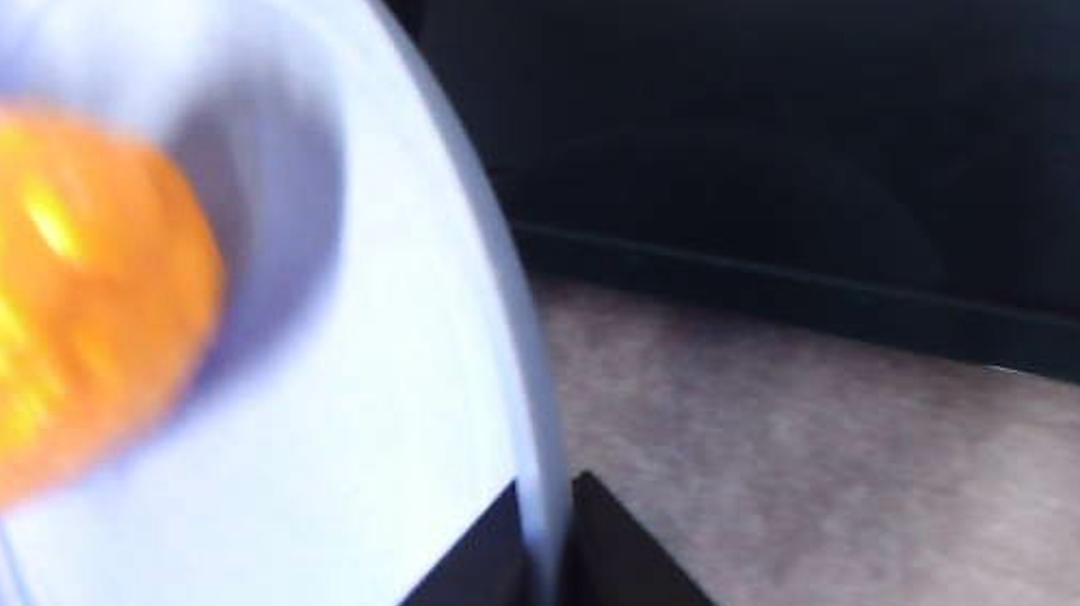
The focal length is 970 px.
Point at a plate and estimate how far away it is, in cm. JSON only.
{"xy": [338, 403], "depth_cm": 15.1}
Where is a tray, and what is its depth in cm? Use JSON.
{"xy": [812, 33], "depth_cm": 19.3}
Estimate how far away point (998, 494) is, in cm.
17.0
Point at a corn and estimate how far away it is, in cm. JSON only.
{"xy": [24, 317], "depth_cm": 14.6}
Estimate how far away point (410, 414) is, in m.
0.14
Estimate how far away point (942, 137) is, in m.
0.18
